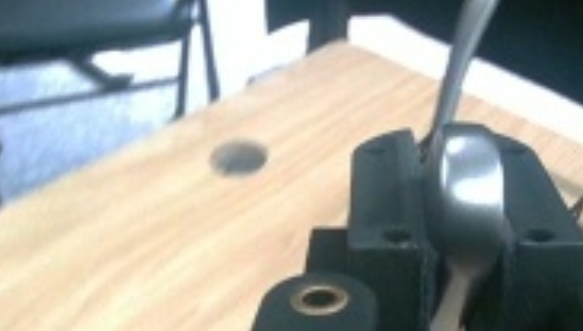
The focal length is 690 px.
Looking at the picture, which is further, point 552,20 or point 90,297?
point 552,20

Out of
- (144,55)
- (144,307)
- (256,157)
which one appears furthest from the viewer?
(144,55)

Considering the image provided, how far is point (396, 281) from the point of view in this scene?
80 mm

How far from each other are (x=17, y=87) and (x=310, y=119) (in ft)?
4.651

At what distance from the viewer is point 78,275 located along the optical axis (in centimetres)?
51.4

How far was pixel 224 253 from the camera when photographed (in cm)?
53.0

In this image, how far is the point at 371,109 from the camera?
0.689m

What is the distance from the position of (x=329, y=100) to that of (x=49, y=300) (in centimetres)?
33.2

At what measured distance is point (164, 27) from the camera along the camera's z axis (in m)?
1.251

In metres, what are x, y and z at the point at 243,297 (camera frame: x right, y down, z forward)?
(-0.032, 0.093, 0.494)

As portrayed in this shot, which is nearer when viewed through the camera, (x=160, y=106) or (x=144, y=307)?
(x=144, y=307)

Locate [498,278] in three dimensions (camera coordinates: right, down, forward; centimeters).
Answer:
(2.5, 1.4, 8.2)

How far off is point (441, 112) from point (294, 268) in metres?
0.177

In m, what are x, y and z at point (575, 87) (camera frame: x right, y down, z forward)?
(0.646, -0.178, 1.512)

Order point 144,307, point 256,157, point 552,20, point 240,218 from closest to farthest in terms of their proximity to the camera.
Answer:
point 144,307
point 240,218
point 256,157
point 552,20

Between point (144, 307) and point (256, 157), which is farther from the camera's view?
point (256, 157)

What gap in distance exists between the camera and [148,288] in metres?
0.502

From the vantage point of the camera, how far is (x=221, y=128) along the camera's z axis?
2.168ft

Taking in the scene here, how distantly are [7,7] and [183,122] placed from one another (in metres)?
0.732

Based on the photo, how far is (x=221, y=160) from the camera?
0.622 m

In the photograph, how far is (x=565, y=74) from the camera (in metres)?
1.518

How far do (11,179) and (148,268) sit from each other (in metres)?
1.163
